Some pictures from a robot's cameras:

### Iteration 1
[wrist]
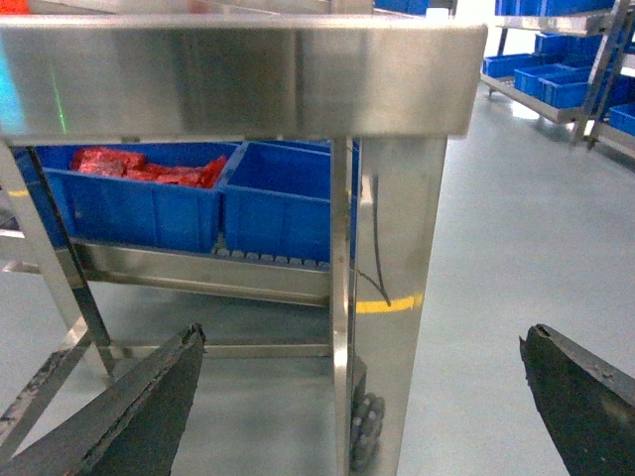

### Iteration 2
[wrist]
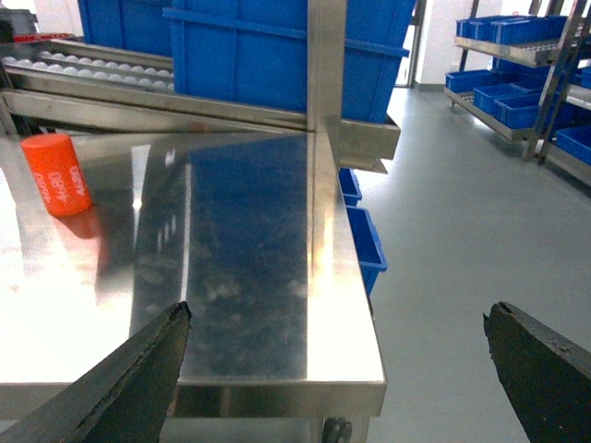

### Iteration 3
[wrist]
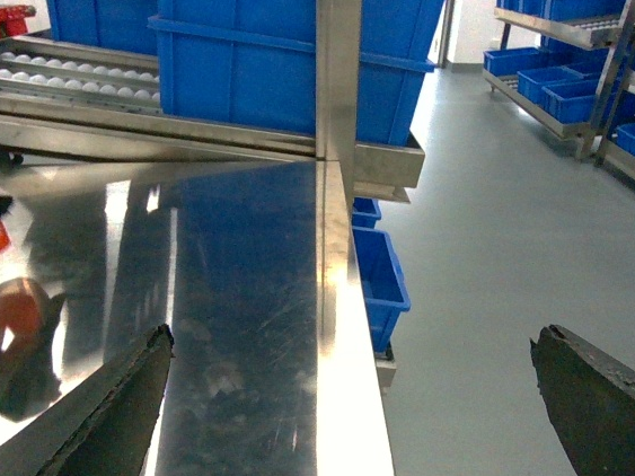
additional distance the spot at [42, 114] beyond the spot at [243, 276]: 11.3 inches.
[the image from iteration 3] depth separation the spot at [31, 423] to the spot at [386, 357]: 41.7 inches.
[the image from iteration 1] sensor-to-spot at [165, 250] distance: 35.7 inches.
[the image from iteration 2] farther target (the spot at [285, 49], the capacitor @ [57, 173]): The spot at [285, 49].
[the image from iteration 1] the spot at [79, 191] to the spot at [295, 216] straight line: 18.7 inches.
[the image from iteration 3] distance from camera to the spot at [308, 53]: 29.0 inches.
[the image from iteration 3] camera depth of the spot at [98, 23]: 44.9 inches.
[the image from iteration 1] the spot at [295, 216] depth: 36.0 inches.
